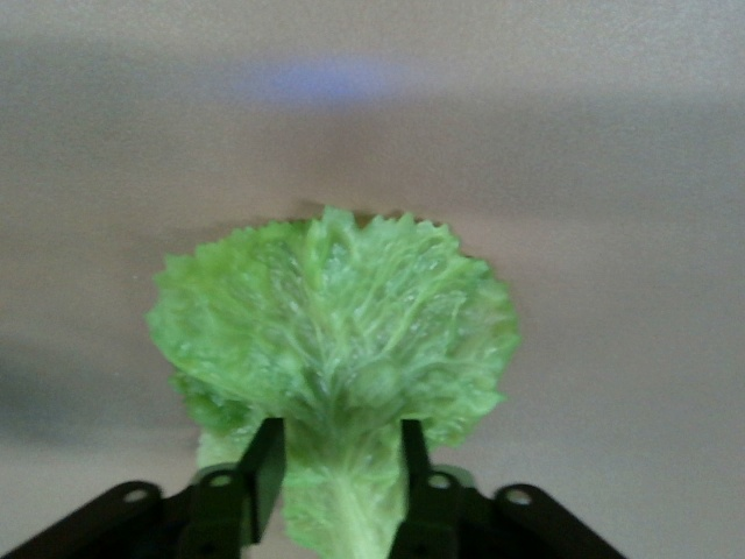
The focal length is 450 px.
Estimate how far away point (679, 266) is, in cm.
14.4
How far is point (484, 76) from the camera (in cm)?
11.7
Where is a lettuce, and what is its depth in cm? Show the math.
Position in the image: (332, 325)
Opposite edges: (195, 255), (454, 444)
Size in the image = sqrt((454 - 195)^2 + (444 - 255)^2) = 321 px
Actual size ≈ 10.4 cm
Distance from the camera = focal length * actual size / size in the image = 450 * 10.4 / 321 = 14.6 cm
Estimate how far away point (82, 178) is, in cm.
12.7
